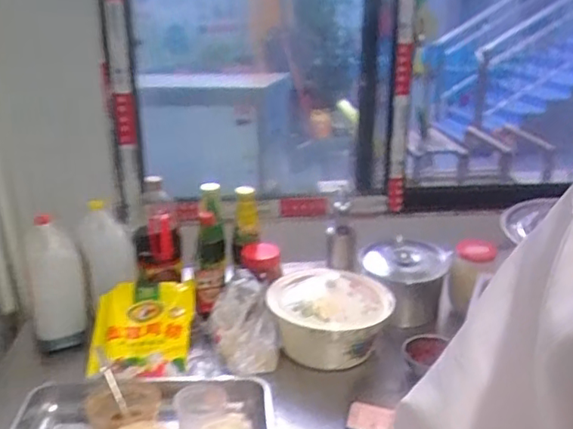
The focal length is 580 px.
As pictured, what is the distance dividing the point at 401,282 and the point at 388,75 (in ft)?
2.084

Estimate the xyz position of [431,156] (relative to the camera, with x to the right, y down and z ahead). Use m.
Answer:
(0.472, -0.189, 1.890)

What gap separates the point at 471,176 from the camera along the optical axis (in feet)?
6.629

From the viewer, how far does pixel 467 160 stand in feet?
6.628

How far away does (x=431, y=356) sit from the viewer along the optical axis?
103.0 cm

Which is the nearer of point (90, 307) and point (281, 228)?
point (90, 307)

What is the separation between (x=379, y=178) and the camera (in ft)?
5.560

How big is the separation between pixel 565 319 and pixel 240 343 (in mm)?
835

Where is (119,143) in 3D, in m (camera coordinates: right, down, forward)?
(-0.376, -0.161, 1.305)

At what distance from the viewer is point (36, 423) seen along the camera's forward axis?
2.893 ft

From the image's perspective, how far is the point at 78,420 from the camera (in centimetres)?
91.5

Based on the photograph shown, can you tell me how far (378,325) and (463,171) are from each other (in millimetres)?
1095

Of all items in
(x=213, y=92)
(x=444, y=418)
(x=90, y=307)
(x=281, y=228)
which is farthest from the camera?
(x=213, y=92)

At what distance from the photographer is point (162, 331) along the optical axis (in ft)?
3.341

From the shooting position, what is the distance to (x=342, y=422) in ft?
2.996

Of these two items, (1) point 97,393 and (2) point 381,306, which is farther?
(2) point 381,306

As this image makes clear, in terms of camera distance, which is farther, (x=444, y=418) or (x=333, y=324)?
(x=333, y=324)

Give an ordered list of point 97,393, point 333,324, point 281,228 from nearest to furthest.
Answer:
point 97,393 < point 333,324 < point 281,228

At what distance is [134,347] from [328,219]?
63.9 cm

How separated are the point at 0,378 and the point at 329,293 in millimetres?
614

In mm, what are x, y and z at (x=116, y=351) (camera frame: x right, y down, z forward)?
(-284, 229, 965)

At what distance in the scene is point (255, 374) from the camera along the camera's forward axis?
0.961 meters

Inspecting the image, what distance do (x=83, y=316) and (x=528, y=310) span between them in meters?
0.971
